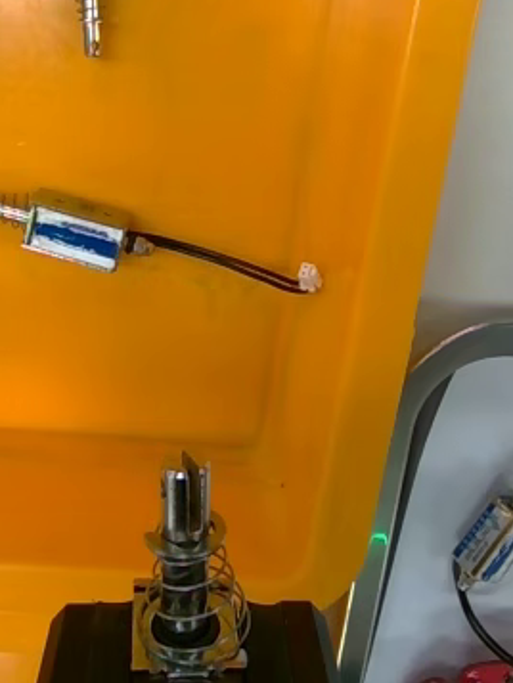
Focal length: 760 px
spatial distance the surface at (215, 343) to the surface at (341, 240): 3 inches
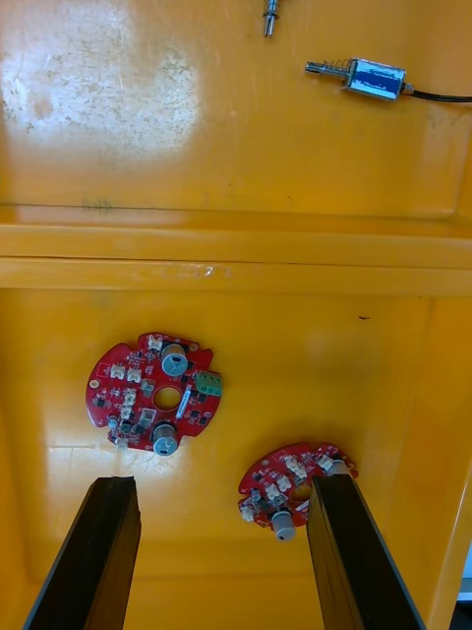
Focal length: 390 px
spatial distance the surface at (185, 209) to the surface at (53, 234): 3 inches
